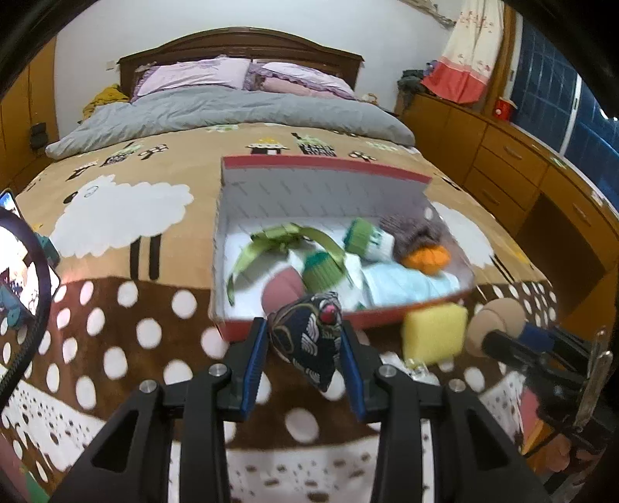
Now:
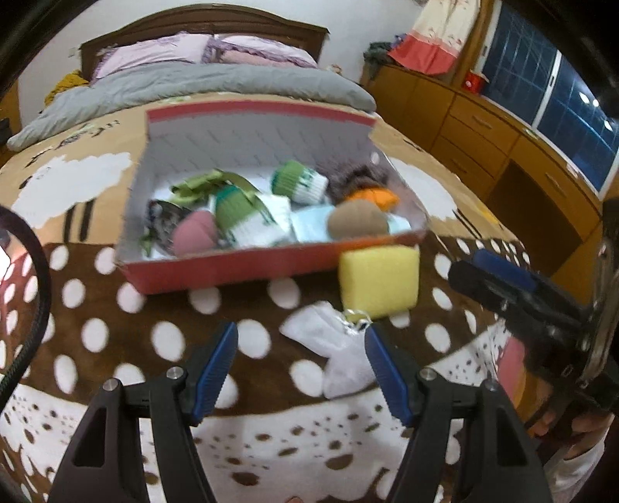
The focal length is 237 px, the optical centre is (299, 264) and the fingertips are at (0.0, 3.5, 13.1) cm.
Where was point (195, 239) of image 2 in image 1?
[286, 297]
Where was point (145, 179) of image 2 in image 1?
[221, 225]
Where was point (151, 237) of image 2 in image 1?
[233, 286]
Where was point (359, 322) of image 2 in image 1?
[416, 368]
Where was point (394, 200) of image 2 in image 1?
[447, 257]
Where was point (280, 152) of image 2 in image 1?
[345, 205]
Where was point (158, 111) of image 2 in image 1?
[233, 158]
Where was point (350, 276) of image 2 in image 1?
[414, 333]
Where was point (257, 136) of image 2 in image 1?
[326, 189]
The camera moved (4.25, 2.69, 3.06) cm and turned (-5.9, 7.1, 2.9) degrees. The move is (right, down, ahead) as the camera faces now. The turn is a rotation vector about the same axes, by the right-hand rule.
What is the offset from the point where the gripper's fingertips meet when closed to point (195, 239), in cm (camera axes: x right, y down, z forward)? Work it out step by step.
Match in image 1: (286, 297)
Lens distortion: too large to triangulate
Depth: about 16.2 cm
Right of the camera: about -7.7 cm
Down from the camera: about -1.8 cm
Offset = (right, down, depth) - fingertips = (-7.7, -1.8, 16.2) - (0.0, 3.5, 13.1) = (-7.7, -5.3, 3.1) cm
Is that point where the fingertips would close? no
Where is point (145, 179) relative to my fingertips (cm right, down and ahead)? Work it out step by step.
Match in image 1: (221, 225)
Lens distortion: too large to triangulate
Depth: about 19.4 cm
Right of the camera: about -15.8 cm
Down from the camera: about -8.7 cm
Offset = (right, down, depth) - fingertips = (-15.8, -8.7, 19.4) - (0.0, 3.5, 13.1) = (-15.8, -12.2, 6.3) cm
Is that point where the fingertips would close? no
